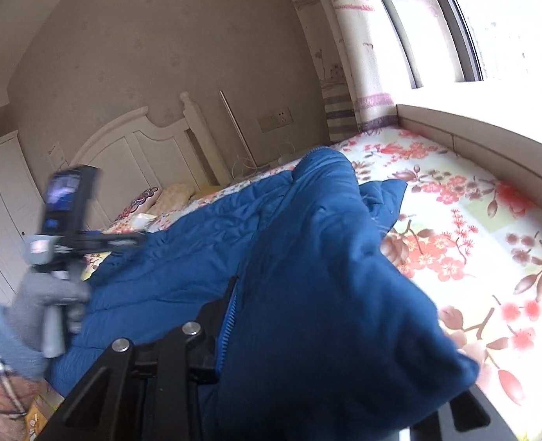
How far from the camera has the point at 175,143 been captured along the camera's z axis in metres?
1.235

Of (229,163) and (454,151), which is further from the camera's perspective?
(229,163)

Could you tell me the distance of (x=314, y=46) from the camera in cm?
74.9

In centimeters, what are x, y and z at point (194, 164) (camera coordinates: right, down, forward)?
(-43.2, -31.7, 128.8)

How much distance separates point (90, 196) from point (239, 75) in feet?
3.597

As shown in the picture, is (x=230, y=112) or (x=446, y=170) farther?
(x=230, y=112)

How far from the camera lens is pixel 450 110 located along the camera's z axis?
28.1 cm

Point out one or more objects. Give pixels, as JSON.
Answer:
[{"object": "window ledge", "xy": [493, 130]}, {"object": "jacket", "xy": [335, 299]}]

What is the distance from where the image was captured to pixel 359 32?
36.8 centimetres

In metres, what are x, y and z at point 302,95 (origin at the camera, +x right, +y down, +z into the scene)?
(0.157, -0.627, 1.087)

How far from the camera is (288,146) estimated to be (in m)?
1.226

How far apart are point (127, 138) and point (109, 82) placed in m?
0.428

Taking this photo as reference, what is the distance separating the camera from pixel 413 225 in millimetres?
230

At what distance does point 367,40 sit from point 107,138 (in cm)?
153.6

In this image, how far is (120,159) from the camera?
1.306 m

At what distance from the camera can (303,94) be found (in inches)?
42.69

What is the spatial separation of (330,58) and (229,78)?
0.565 m

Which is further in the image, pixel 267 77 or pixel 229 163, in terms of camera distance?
pixel 229 163
